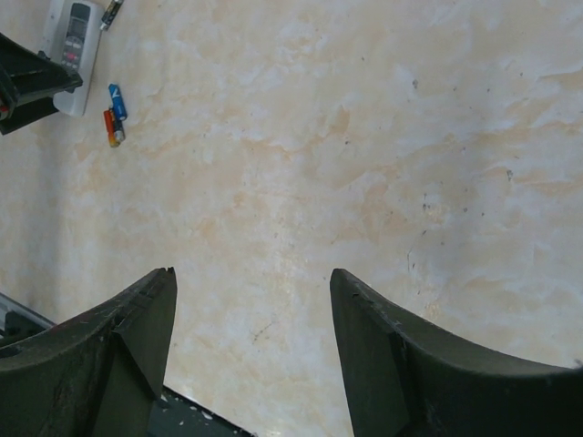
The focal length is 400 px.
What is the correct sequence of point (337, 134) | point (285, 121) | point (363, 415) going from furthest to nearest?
point (285, 121) → point (337, 134) → point (363, 415)

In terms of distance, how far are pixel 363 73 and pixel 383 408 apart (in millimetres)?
253

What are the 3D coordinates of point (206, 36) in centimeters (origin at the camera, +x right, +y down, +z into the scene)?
(-8.1, -17.2, 36.8)

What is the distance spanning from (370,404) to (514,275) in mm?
187

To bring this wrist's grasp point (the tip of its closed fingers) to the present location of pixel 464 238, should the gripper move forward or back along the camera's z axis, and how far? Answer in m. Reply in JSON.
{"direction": "forward", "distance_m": 0.112}

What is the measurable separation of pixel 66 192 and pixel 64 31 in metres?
0.202

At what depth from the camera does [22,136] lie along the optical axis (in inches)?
22.04

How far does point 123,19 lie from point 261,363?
39.9 centimetres

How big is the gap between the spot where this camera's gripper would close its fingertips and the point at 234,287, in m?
0.216

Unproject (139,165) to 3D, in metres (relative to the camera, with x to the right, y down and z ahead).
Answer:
(-0.167, -0.058, 0.421)

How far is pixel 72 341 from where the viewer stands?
0.243 feet

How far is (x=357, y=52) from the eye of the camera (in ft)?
0.963

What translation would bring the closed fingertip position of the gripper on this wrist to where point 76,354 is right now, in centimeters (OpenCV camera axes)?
(-2.3, 0.3, -8.0)

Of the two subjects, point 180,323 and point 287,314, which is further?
point 180,323

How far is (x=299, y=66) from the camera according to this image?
0.318 metres

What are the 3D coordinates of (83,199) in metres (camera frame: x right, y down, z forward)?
(-0.264, -0.024, 0.479)

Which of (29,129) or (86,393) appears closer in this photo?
(86,393)

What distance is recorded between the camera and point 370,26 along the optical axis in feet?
0.946

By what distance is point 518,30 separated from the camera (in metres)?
0.243

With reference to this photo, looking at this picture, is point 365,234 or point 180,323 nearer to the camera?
point 365,234

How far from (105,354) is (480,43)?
0.888 ft

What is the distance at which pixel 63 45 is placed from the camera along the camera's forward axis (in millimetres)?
465

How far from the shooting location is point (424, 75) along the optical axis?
0.887ft

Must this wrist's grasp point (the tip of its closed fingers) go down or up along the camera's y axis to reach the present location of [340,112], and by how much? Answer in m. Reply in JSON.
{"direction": "up", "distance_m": 0.101}

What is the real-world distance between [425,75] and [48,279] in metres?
0.536

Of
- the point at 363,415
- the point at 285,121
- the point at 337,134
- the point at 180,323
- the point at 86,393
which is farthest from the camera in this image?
the point at 180,323

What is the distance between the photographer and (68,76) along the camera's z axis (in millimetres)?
419
